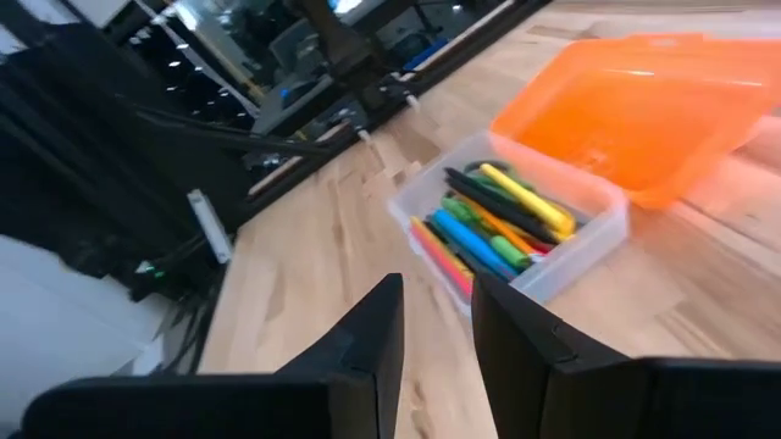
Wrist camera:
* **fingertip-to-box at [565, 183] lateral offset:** right: 12.1 cm
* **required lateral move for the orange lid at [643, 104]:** right
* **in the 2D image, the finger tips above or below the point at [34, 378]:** above
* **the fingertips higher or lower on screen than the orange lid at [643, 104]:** lower
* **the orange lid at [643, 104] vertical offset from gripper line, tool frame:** up: 3.0 cm
